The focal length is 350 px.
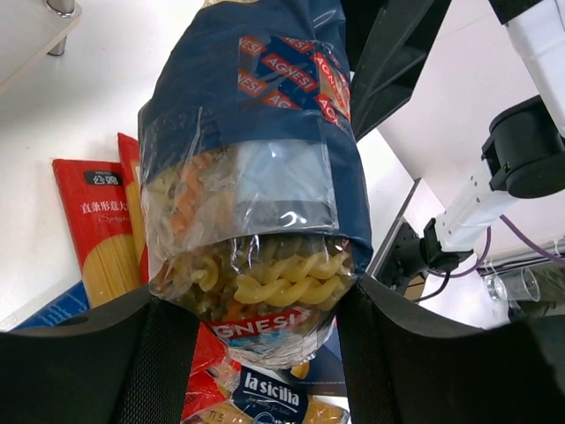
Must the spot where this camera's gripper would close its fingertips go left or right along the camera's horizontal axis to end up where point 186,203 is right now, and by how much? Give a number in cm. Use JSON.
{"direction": "left", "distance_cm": 1.7}

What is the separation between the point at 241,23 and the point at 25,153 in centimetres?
37.8

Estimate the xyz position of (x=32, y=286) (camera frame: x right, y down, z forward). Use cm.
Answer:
(-24.2, 6.9, 33.2)

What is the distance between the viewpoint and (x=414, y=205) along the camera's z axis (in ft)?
2.72

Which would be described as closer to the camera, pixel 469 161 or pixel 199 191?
pixel 199 191

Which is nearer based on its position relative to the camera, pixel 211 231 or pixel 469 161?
pixel 211 231

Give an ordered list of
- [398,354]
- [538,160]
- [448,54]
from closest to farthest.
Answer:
[398,354] → [538,160] → [448,54]

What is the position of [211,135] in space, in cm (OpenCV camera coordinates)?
(-1.7, -2.0, 8.5)

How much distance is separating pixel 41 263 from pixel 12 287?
31mm

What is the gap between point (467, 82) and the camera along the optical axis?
0.73 meters

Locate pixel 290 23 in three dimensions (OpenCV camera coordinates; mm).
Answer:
(2, -57, 102)

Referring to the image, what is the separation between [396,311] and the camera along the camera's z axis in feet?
0.27

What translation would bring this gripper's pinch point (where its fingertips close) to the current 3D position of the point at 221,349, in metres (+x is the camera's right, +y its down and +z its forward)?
(-0.048, 0.102, 0.157)

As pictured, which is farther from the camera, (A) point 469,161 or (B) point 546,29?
(A) point 469,161

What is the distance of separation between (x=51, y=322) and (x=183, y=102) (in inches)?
11.50

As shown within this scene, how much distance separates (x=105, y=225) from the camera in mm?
345

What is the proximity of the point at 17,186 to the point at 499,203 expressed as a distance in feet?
1.83

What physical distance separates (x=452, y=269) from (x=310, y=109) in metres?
0.61

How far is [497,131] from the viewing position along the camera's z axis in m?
0.41

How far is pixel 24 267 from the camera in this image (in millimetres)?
333

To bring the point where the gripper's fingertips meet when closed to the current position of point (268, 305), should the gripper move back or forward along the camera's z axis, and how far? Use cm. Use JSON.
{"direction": "back", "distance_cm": 6.4}

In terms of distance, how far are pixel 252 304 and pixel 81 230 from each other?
0.31 m

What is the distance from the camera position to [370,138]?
0.82 metres

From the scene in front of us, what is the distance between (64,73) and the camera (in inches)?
16.81

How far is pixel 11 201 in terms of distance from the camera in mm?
346

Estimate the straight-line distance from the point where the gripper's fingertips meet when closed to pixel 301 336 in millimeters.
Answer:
52

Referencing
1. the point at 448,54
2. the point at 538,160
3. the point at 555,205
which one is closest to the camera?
the point at 538,160
